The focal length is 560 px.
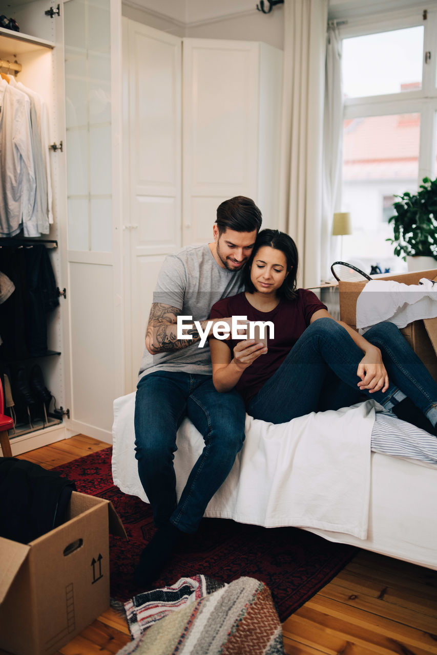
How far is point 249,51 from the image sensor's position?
3363 millimetres

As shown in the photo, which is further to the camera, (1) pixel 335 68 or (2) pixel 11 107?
(1) pixel 335 68

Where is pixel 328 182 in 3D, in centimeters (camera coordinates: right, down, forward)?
(74, -97, 377)

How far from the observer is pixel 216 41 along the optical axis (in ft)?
10.9

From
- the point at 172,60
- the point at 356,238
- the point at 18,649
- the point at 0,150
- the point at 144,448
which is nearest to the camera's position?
the point at 18,649

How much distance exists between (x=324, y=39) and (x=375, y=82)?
455mm

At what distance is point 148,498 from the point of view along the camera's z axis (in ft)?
5.89

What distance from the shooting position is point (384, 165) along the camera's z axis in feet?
12.3

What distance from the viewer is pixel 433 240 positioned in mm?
3262

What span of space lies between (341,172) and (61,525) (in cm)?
310

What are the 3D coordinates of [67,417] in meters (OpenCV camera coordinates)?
(-0.83, 0.50, 3.10)

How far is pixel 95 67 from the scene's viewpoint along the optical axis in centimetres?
273

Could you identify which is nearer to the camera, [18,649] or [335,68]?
[18,649]

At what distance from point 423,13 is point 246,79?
1170 mm

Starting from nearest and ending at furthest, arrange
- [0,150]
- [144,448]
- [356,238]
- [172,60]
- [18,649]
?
[18,649] < [144,448] < [0,150] < [172,60] < [356,238]

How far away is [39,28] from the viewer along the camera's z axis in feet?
9.70

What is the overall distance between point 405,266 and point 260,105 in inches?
55.7

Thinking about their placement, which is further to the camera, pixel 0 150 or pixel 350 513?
pixel 0 150

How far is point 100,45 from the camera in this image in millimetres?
2686

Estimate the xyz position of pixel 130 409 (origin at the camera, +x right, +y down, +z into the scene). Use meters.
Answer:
(-0.32, 0.29, 2.02)

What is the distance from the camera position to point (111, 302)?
282 cm

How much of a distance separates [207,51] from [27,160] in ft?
4.26

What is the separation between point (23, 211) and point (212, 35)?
2089mm
